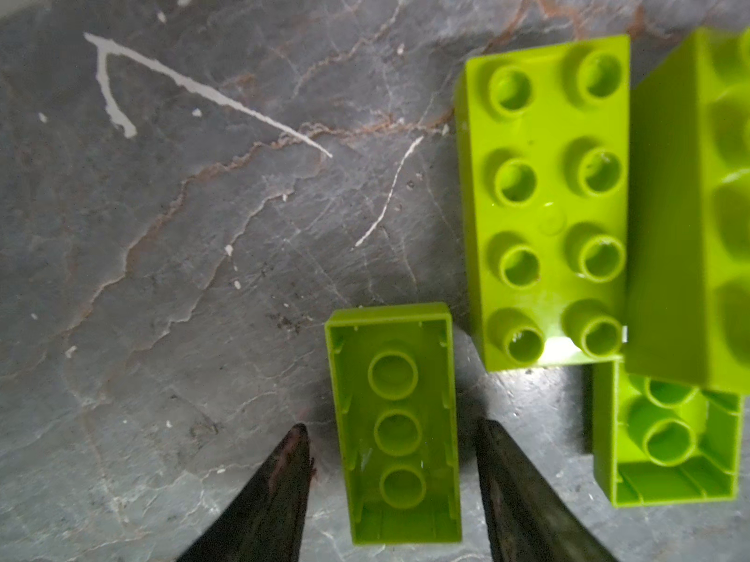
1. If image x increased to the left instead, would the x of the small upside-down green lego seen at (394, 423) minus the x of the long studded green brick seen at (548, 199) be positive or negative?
Positive
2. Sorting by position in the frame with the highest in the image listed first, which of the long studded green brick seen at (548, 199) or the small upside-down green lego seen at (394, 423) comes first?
The long studded green brick
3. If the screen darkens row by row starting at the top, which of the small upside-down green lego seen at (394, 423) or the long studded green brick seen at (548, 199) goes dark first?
The long studded green brick
